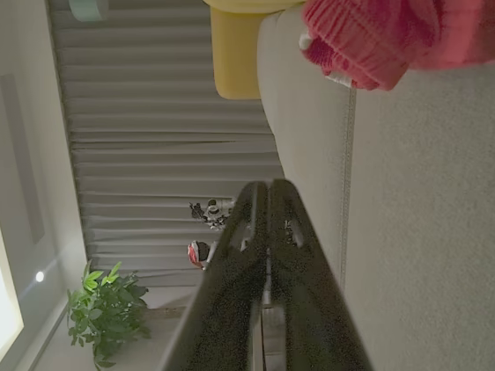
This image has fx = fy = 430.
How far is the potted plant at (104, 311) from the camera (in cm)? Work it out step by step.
Actual size ≈ 66.3 cm
Opposite edges: (72, 338), (138, 285)
Apparent size = √((138 − 72)² + (338 − 285)²) = 85 px
Depth = focal length × actual size ÷ apparent size = 430 × 66.3 ÷ 85 = 335.4 cm
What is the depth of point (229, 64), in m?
3.004
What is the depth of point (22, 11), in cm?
360.8
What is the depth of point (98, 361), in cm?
339.3
